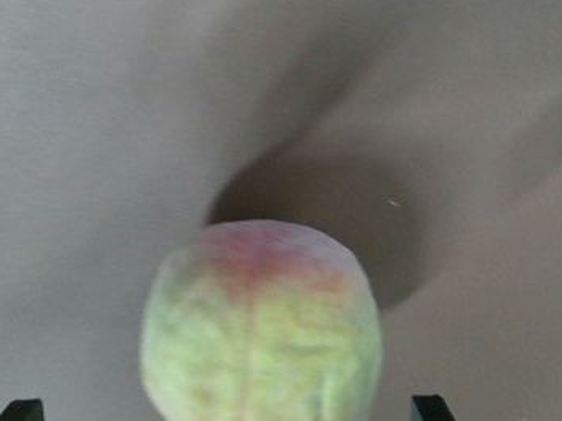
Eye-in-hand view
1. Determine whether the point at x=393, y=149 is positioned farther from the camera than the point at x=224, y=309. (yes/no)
Yes.
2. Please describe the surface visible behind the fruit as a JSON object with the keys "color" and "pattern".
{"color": "greyish-beige", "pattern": "plain"}
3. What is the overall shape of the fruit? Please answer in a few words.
Roundish, slightly elongated
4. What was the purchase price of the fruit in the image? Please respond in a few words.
Cannot be determined from the image.
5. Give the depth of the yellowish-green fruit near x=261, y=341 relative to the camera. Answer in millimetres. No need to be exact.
163
